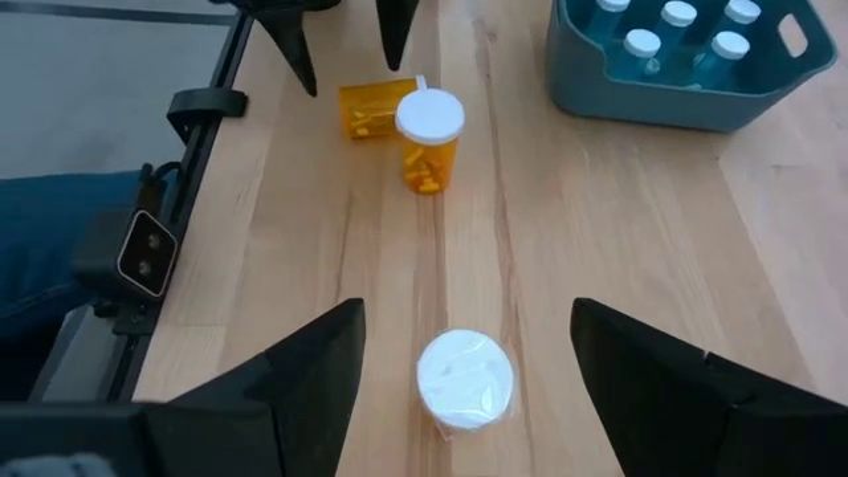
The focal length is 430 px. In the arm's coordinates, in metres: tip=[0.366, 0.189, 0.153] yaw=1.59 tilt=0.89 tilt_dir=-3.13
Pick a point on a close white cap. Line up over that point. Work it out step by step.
Close white cap: pixel (467, 379)
Going straight down, the gripper lands at: (446, 390)
Gap right in the image ≈ 0.010 m
Gap up in the image ≈ 0.005 m
Image right, in the arm's axes = (cos(yaw), sin(yaw)) = (cos(1.59), sin(1.59)) = (-0.019, 1.000)
Image up, in the arm's axes = (-sin(yaw), cos(yaw)) = (-1.000, -0.019)
Move = gap right × image right + gap up × image up = 0.010 × (-0.019, 1.000) + 0.005 × (-1.000, -0.019) = (-0.005, 0.010) m
Target = tip + move = (0.366, 0.189) + (-0.005, 0.010) = (0.361, 0.199) m
Length of the move = √((-0.005)² + 0.010²) = 0.011 m
Lined up before moving (within 0.02 m)? 0.011 < 0.02, so yes
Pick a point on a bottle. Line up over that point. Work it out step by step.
Bottle: pixel (729, 51)
Going straight down, the gripper lands at: (446, 390)
Gap right in the image ≈ 0.229 m
Gap up in the image ≈ 0.260 m
Image right, in the arm's axes = (cos(yaw), sin(yaw)) = (cos(1.59), sin(1.59)) = (-0.019, 1.000)
Image up, in the arm's axes = (-sin(yaw), cos(yaw)) = (-1.000, -0.019)
Move = gap right × image right + gap up × image up = 0.229 × (-0.019, 1.000) + 0.260 × (-1.000, -0.019) = (-0.264, 0.224) m
Target = tip + move = (0.366, 0.189) + (-0.264, 0.224) = (0.102, 0.413) m
Length of the move = √((-0.264)² + 0.224²) = 0.346 m
Lined up before moving (within 0.02 m)? 0.346 ≥ 0.02, so no
